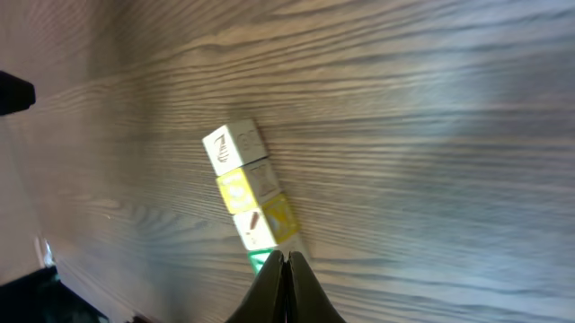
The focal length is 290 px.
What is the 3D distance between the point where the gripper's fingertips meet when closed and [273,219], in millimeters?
108

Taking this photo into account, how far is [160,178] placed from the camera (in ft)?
1.050

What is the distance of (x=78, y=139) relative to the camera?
429mm

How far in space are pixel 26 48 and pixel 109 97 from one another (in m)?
0.259

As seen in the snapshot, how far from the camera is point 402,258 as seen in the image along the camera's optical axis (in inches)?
7.04

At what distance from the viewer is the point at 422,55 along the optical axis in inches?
5.72

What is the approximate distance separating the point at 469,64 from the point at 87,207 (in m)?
0.553

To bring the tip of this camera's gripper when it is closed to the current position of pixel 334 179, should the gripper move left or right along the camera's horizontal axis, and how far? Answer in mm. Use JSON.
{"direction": "right", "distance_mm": 33}

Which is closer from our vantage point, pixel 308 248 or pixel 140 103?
pixel 308 248

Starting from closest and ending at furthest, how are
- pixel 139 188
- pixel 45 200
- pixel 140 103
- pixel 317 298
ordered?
pixel 317 298 → pixel 140 103 → pixel 139 188 → pixel 45 200

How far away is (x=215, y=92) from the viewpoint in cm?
23.8

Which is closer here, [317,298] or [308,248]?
[317,298]

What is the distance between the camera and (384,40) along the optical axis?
0.505ft

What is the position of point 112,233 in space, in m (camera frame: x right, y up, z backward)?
(-0.264, -0.113, -0.443)

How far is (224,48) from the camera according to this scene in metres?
0.220

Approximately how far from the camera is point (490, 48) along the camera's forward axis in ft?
0.424

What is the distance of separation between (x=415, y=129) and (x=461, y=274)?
0.086 meters

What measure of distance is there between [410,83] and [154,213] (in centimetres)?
31.5

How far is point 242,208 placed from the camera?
0.682 ft

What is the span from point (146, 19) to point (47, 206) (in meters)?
0.577

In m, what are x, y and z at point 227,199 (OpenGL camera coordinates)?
(-0.042, -0.029, -0.214)

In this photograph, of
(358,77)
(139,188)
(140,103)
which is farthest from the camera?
(139,188)

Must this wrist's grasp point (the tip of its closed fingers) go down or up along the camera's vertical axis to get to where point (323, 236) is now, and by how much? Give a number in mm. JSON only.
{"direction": "down", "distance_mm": 20}

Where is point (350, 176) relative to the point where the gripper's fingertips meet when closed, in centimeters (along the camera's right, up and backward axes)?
(4.2, 2.5, -9.1)

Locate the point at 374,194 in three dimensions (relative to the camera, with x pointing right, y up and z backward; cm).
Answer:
(5.5, -2.1, -17.9)

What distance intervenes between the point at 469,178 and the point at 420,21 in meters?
0.082
